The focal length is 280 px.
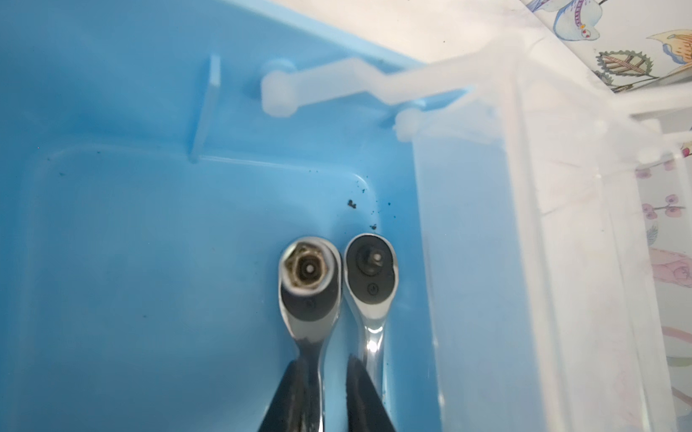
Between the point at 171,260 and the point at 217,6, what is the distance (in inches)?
3.13

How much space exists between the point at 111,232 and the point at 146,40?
0.063 m

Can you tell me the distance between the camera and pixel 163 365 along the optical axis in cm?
9.3

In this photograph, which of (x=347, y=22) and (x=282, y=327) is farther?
(x=347, y=22)

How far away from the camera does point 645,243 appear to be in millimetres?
406

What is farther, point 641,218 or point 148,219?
point 641,218

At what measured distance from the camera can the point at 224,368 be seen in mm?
104

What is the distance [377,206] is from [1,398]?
0.479 ft

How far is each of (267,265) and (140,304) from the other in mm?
46

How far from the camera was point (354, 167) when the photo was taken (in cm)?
14.3

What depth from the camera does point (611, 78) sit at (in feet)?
1.572

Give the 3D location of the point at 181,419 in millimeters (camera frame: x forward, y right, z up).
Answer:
(94, -57, -66)

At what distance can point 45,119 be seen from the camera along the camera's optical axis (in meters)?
0.075

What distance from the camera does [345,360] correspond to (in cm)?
12.7

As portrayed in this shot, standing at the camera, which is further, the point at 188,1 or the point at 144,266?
the point at 144,266

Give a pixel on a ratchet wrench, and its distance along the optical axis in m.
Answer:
[310, 273], 0.115 m

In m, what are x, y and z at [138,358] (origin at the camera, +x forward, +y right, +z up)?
(0.090, -0.070, -0.045)

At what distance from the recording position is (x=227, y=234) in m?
0.110
